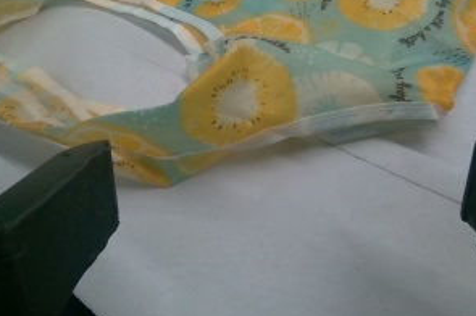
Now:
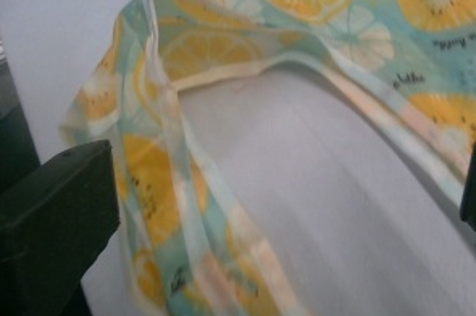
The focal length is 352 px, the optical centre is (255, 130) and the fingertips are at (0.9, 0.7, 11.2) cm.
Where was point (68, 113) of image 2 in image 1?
out of view
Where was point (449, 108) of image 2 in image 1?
out of view
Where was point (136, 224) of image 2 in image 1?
out of view
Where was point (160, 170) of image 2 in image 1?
out of view
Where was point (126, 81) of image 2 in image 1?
out of view
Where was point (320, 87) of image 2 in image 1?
[77, 6]
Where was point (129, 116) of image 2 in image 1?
out of view
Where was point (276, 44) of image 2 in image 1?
out of view
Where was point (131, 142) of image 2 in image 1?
out of view
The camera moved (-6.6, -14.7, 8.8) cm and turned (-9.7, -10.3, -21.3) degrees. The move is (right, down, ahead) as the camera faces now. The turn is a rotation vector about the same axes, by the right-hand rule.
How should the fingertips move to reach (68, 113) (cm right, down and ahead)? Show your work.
In image 1: out of view, so can't triangulate
Estimated depth ≈ 16.8 cm
Right of the camera = (x - centre x) × depth / focal length = (68 - 255) × 16.8 / 352 = -8.9 cm
Down from the camera = (y - centre y) × depth / focal length = (113 - 130) × 16.8 / 352 = -0.8 cm
From the fingertips = (right, down, depth) - fingertips = (-8.9, -0.8, 16.8) - (0.9, 0.7, 11.2) = (-9.8, -1.5, 5.6) cm
Between the fingers? no
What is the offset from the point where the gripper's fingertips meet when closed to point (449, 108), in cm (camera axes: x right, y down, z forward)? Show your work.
In image 1: out of view, so can't triangulate
Estimated depth ≈ 14.6 cm
Right of the camera = (x - centre x) × depth / focal length = (449 - 255) × 14.6 / 352 = 8.0 cm
Down from the camera = (y - centre y) × depth / focal length = (108 - 130) × 14.6 / 352 = -0.9 cm
From the fingertips = (right, down, depth) - fingertips = (8.0, -0.9, 14.6) - (0.9, 0.7, 11.2) = (7.1, -1.6, 3.4) cm
Between the fingers? no
